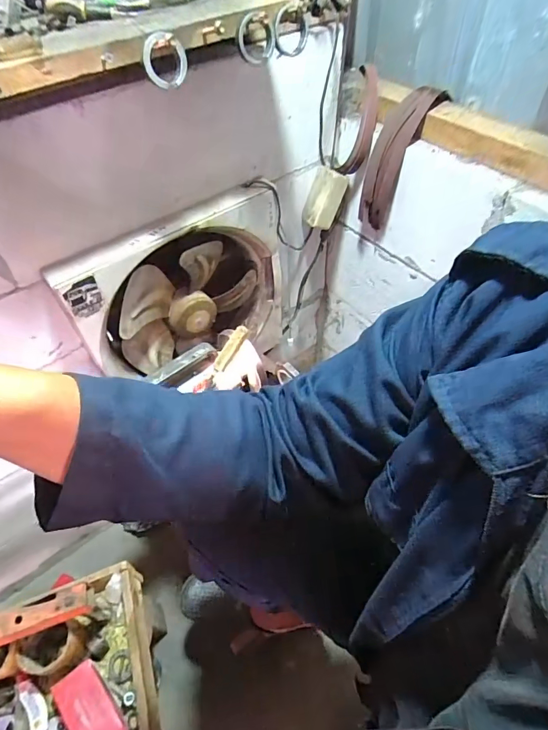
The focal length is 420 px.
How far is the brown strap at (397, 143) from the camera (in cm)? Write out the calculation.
Endpoints: (431, 87), (360, 220)
Physical size ≈ 26.6 cm
Apparent size = √((431 - 360)² + (220 - 87)²) = 151 px
Depth = focal length · physical size / apparent size = 420 · 26.6 / 151 = 74.0 cm
